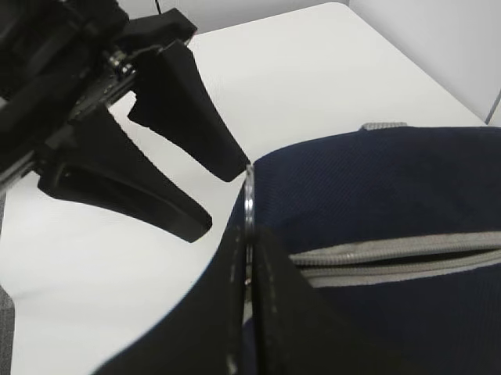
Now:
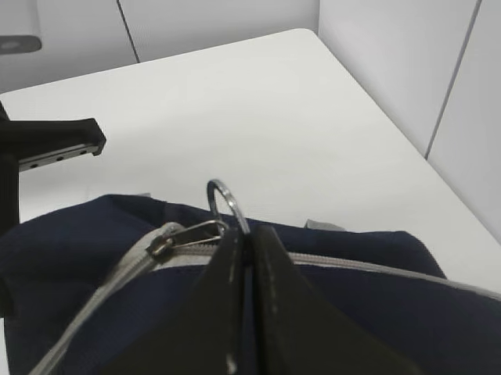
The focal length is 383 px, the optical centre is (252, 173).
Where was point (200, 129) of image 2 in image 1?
[260, 107]
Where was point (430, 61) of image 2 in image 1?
out of view
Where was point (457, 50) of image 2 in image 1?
out of view
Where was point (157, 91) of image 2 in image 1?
[206, 69]
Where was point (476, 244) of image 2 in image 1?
out of view
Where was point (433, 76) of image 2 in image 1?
out of view
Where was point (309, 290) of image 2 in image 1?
on the gripper
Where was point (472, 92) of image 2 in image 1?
out of view
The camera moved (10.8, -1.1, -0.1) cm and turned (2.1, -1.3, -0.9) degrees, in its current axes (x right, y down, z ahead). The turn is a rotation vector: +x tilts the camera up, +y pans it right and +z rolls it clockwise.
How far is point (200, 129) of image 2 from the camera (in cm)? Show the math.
Same point in image 1: (260, 107)
Lens distortion: small
Corrected for the turn = (260, 107) rotated by (-2.1, 1.3, 0.9) degrees = (270, 122)
Disparity in x = 270 - 200 = 70 px
Pixels from centre = 270 - 252 = 18 px
Depth = (focal length * move right - pixels from centre * move ahead) / disparity = (383 * 10.8 - 18 * (-0.1)) / 70 = (4136.4 - (-1.8)) / 70 = 4138.2 / 70 = 59.1 cm
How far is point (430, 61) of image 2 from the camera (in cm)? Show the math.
Same point in image 1: out of view, so can't triangulate
Estimated depth: about 45.3 cm
